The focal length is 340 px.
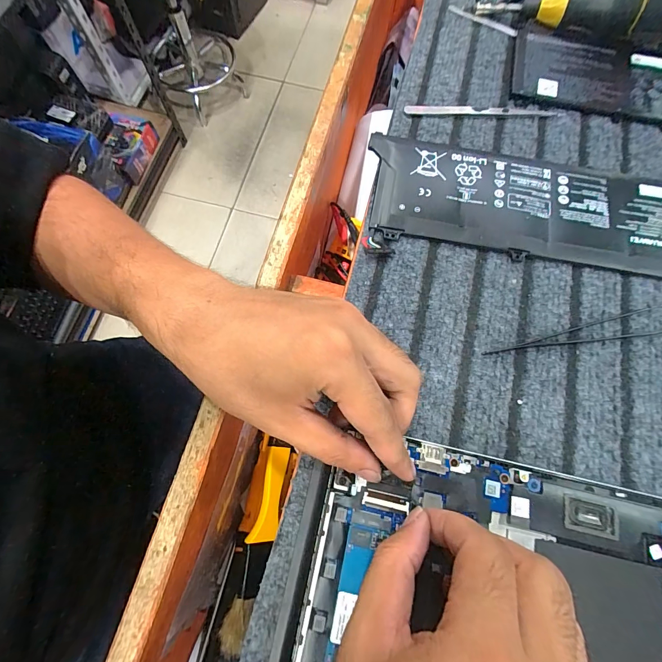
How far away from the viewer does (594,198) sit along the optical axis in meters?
0.27

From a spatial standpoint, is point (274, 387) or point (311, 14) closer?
point (274, 387)

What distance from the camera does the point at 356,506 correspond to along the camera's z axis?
0.624ft

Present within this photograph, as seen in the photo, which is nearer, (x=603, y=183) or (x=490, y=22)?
(x=603, y=183)

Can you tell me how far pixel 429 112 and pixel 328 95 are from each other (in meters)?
0.09

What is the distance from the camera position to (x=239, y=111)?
4.356 feet

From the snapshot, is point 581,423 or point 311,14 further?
point 311,14

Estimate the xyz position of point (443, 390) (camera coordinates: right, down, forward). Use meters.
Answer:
(0.075, 0.039, 0.224)

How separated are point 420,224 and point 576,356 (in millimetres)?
142

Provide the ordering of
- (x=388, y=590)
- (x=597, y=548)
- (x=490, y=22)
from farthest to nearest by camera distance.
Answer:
(x=490, y=22), (x=597, y=548), (x=388, y=590)

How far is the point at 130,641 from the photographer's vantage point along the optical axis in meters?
0.18

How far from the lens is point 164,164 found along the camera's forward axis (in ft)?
3.94

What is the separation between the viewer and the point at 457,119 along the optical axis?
29.4 cm

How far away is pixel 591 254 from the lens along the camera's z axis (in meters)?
0.25

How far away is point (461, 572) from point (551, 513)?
100 mm

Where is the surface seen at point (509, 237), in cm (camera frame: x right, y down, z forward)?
(13.5, -7.1, 25.5)

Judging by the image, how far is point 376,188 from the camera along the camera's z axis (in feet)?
0.88

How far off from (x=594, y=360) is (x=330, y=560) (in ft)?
0.70

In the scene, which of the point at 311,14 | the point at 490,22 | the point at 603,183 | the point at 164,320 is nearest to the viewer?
the point at 164,320

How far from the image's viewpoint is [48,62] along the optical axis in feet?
3.30

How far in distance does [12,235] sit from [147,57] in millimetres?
1177

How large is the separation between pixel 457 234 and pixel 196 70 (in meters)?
1.49

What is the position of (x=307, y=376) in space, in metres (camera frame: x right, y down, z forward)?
(-0.010, 0.019, 0.142)
